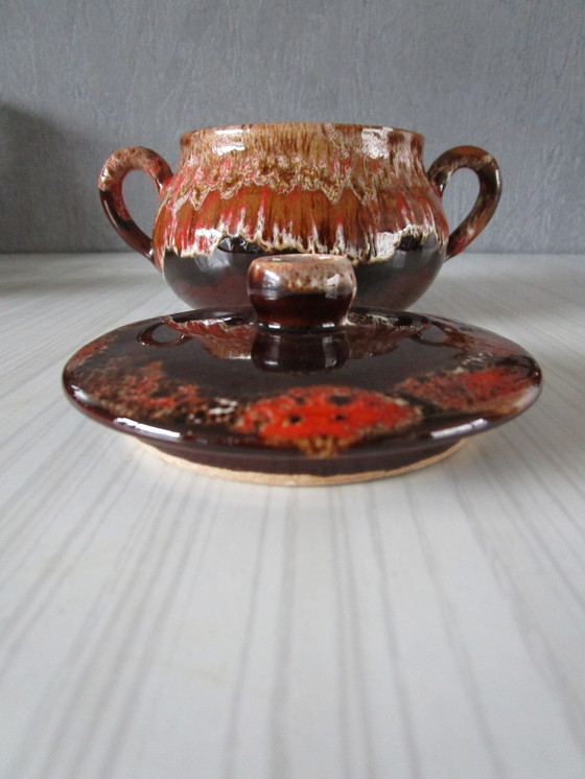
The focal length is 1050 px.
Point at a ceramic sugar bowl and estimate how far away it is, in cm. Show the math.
Pixel: (300, 208)
Edge pixels: (106, 208), (494, 205)
Size in the image = sqrt((494 - 106)**2 + (208 - 205)**2) = 388 px
Actual size ~ 12.6 cm
Depth = focal length * actual size / size in the image = 1050 * 12.6 / 388 = 34.1 cm
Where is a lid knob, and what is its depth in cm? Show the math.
Pixel: (301, 290)
Edge pixels: (248, 291), (355, 288)
Size in the image = sqrt((355 - 248)**2 + (291 - 288)**2) = 107 px
Actual size ~ 2.7 cm
Depth = focal length * actual size / size in the image = 1050 * 2.7 / 107 = 26.5 cm
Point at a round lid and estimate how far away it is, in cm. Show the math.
Pixel: (302, 377)
Edge pixels: (64, 377), (536, 377)
Size in the image = 536 - 64 = 472 px
Actual size ~ 10.7 cm
Depth = focal length * actual size / size in the image = 1050 * 10.7 / 472 = 23.8 cm
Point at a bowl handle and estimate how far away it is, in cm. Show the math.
Pixel: (117, 198)
Edge pixels: (129, 245), (132, 146)
Size in the image = sqrt((132 - 129)**2 + (245 - 146)**2) = 99 px
Actual size ~ 3.7 cm
Depth = focal length * actual size / size in the image = 1050 * 3.7 / 99 = 39.2 cm
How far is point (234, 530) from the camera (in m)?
0.226
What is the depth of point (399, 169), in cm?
34.8
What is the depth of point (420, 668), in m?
0.191
